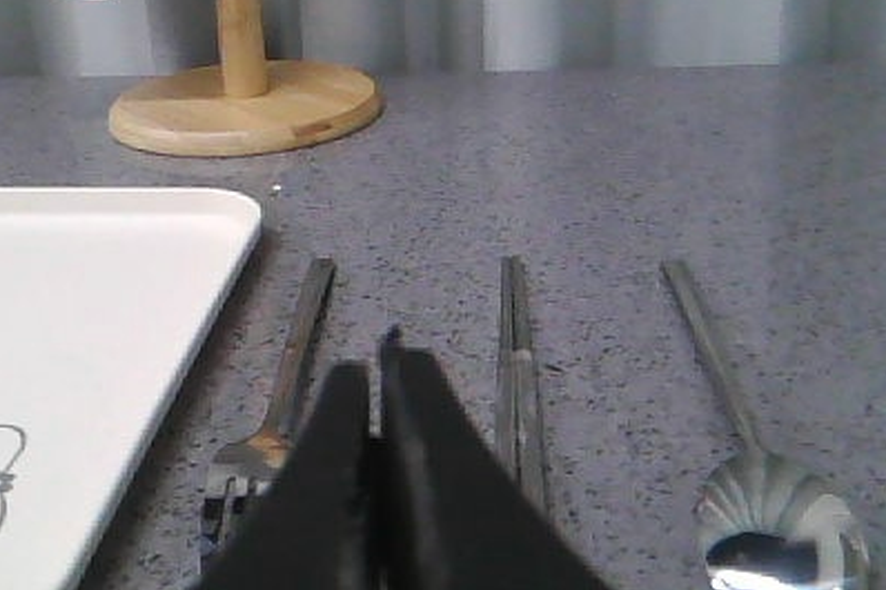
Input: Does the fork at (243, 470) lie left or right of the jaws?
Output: I'd say left.
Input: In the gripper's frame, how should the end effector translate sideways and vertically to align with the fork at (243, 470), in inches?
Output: Go 1.3 in left and 3.8 in down.
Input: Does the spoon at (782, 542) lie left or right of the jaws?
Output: I'd say right.
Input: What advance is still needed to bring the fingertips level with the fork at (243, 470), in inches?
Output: Approximately 4.8 in.
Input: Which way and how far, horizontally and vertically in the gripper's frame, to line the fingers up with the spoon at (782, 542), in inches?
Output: Go 3.6 in right and 4.0 in down.
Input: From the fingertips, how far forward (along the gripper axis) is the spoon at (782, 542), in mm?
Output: 105 mm.
